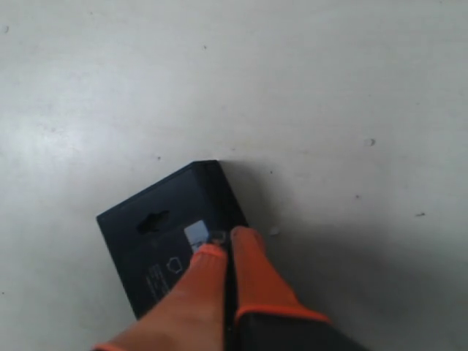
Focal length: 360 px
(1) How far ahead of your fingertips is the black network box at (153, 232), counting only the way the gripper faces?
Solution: It's 0.018m.
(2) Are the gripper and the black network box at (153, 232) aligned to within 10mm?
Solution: No.
